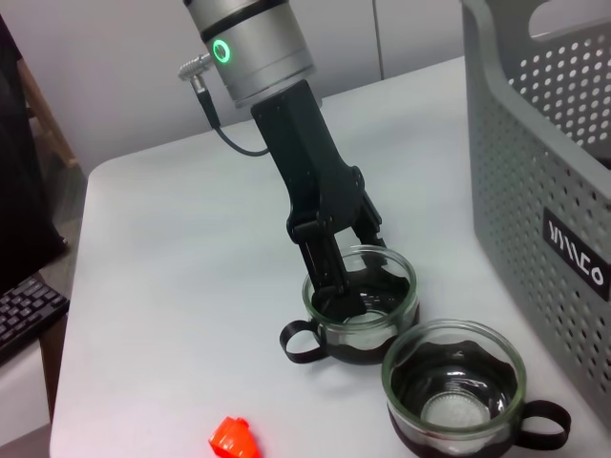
(1) camera distance: the spot at (458, 435) less than the spot at (595, 71)? Return a boolean.
Solution: True
(2) Need depth of the spot at (560, 185) from the camera. Tell me briefly.
Solution: Looks like 27.4 centimeters.
(3) Depth check: which is nearer the camera, the spot at (304, 158) or the spot at (442, 308)? Tell me briefly.
Solution: That's the spot at (304, 158).
(4) Estimate how far from the lens the spot at (99, 67) is. Tell me briefly.
Solution: It's 64.7 centimeters away.
(5) Find the depth of the spot at (237, 89). Tell me briefly.
Solution: It's 33.6 centimeters away.
(6) Quick check: how far is the spot at (99, 67) from the spot at (442, 308)? Tell me briefly.
Solution: Roughly 47.2 centimeters.
